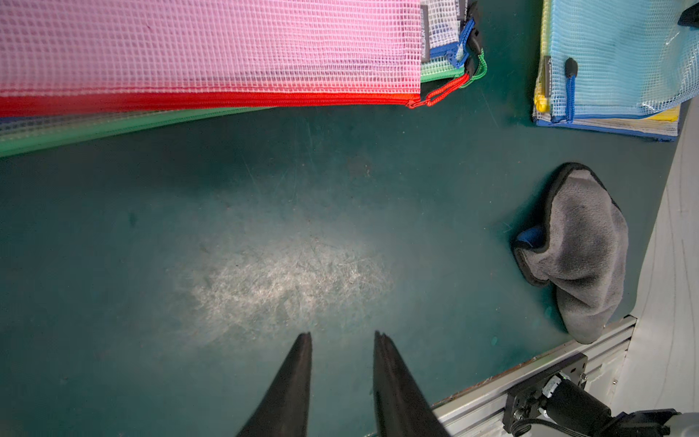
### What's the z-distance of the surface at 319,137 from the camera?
17.0 centimeters

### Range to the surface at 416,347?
25.2 centimeters

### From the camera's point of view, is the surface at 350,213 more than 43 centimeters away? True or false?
False

